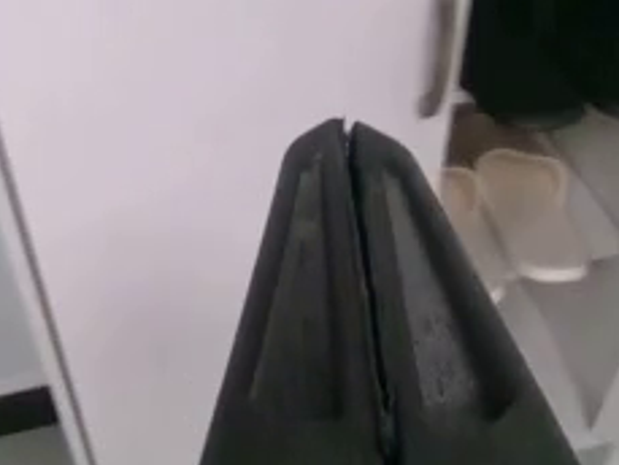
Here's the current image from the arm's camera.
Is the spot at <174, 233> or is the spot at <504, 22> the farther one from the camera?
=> The spot at <504, 22>
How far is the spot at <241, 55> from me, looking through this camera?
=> 44 cm
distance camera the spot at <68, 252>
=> 51 cm
